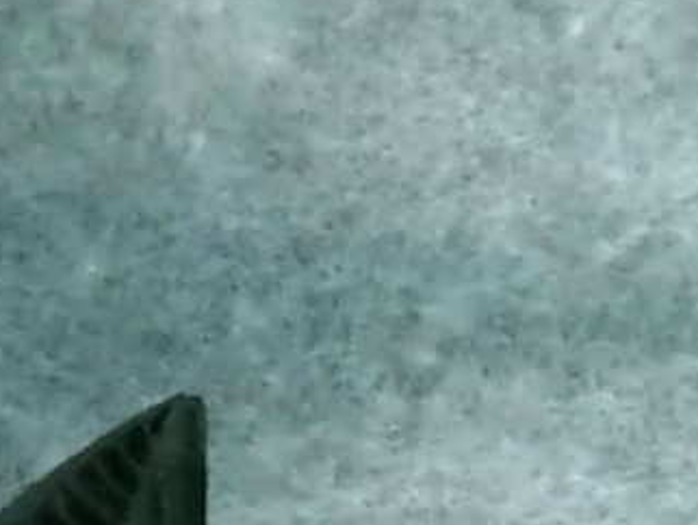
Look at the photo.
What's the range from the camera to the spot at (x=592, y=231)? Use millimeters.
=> Approx. 144 mm.
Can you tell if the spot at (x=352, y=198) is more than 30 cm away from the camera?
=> No.
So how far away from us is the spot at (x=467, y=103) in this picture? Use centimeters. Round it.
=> Approx. 14 cm.
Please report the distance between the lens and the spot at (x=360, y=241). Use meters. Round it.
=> Approx. 0.14 m.
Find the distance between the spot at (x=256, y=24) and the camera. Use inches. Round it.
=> Approx. 6 in.
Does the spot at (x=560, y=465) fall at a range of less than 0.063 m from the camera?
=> No.
